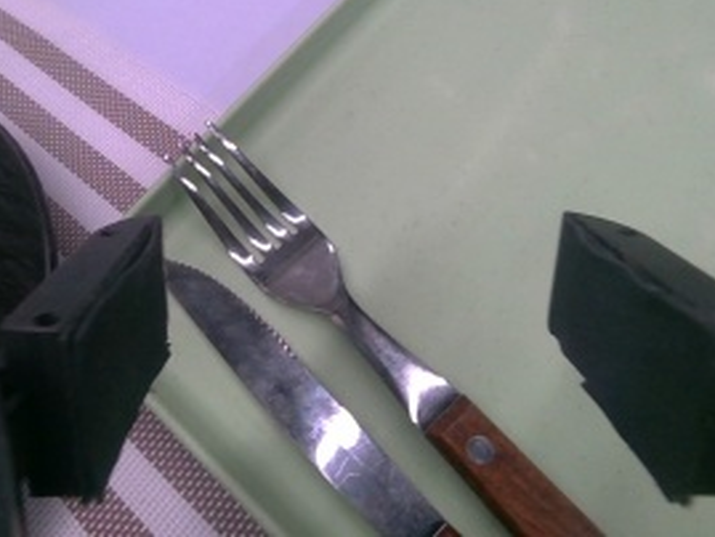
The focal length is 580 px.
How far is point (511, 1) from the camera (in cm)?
19.9
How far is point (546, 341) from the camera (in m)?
0.148
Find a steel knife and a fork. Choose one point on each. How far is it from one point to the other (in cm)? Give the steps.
Steel knife: at (344, 453), depth: about 14.3 cm
Fork: at (283, 251), depth: about 17.1 cm
Difference in the image plane: about 5.1 cm
Depth difference = 17.1 - 14.3 = 2.8 cm
Total distance = sqrt(difference in the image plane^2 + depth difference^2) = sqrt(5.1^2 + 2.8^2) = 5.8 cm
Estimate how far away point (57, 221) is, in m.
0.194
